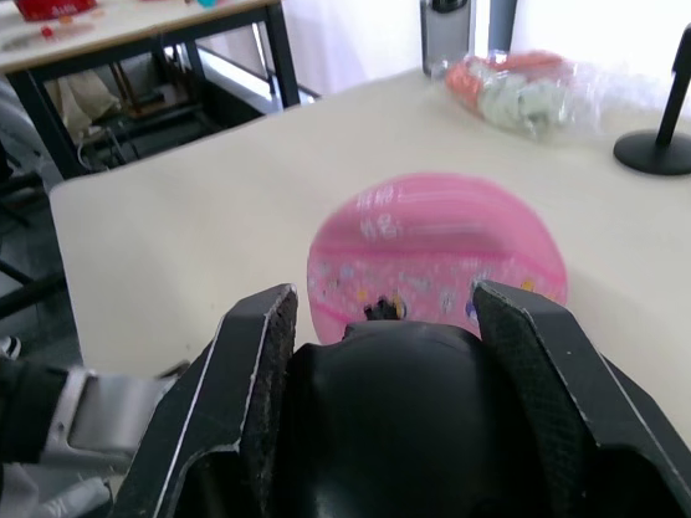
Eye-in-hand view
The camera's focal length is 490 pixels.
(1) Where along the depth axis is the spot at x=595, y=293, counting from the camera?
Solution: 441 millimeters.
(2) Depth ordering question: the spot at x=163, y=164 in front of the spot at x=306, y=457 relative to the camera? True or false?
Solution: False.
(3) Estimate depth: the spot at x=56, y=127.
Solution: 1303 millimeters.
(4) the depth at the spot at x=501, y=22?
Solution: 1014 millimeters.
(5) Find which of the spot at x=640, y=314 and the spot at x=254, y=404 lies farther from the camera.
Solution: The spot at x=640, y=314.
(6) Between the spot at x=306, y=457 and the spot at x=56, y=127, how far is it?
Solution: 1509 millimeters.
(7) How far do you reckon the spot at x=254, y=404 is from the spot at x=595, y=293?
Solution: 448 millimeters.
